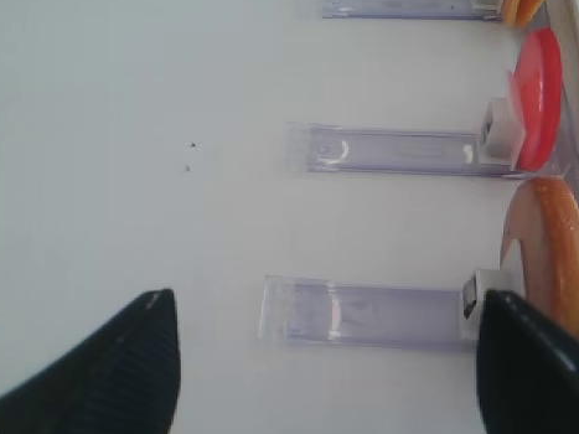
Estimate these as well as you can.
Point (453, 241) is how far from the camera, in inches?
13.9 inches, roughly.

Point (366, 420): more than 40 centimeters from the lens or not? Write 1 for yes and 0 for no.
0

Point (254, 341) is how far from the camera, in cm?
Point (254, 341) sits about 33.0 centimeters away.

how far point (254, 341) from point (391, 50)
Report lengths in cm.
approx 24.0 centimeters

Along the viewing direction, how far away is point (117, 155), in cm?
The camera is 40.5 centimeters from point (117, 155).

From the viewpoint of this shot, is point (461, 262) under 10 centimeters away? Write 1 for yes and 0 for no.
0

